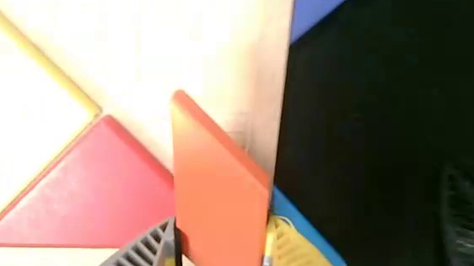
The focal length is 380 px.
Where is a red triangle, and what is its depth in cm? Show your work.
Pixel: (106, 190)
Edges: (40, 175), (111, 247)
Apparent size = sqrt((111 - 40)^2 + (247 - 175)^2) = 101 px
Physical size ≈ 3.6 cm
Distance = focal length * physical size / apparent size = 380 * 3.6 / 101 = 13.5 cm
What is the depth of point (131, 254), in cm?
10.6
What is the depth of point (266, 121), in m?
0.130
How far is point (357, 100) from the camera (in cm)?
13.7
